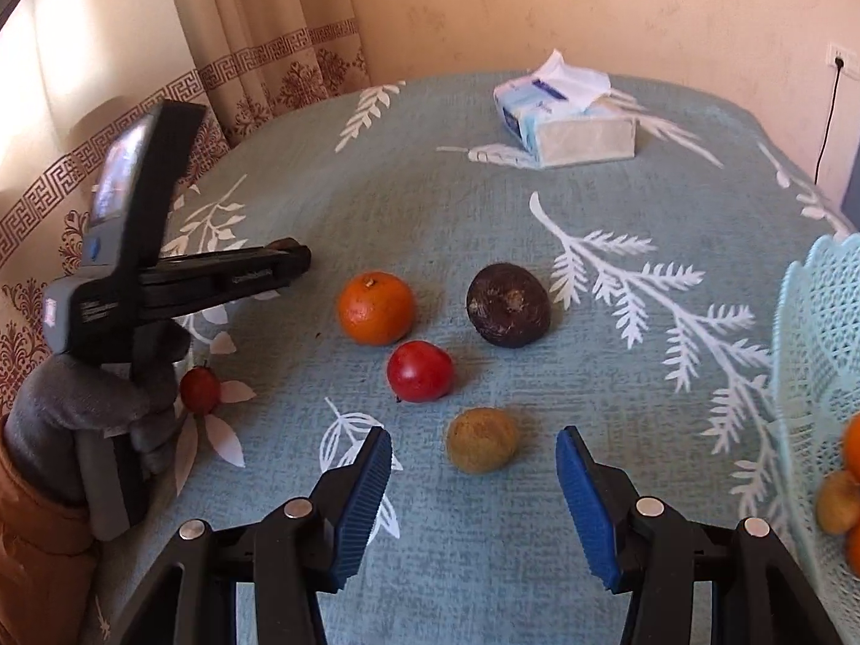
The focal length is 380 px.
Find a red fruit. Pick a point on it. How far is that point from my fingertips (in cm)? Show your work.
Where the fingertips would meet: at (473, 445), depth ≈ 12.9 cm
Red fruit: at (421, 369), depth ≈ 15.6 cm
Ahead = object depth − fingertip depth = 15.6 − 12.9 = 2.7 cm
Right of the fingertips ≈ -2.1 cm
Down from the fingertips ≈ -2.5 cm
Total distance = √(ahead² + right² + down²) = √(2.7² + (-2.1)² + (-2.5)²) = 4.2 cm
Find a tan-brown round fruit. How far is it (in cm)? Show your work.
Position in the image: (482, 436)
Edges: (445, 440), (518, 440)
Size in pixels = 518 − 445 = 73 px
Actual size ≈ 2.7 cm
Depth = focal length × actual size / size in pixels = 380 × 2.7 / 73 = 14.1 cm
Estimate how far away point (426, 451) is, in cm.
15.7
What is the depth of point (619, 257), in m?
0.209
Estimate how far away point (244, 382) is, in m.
0.193
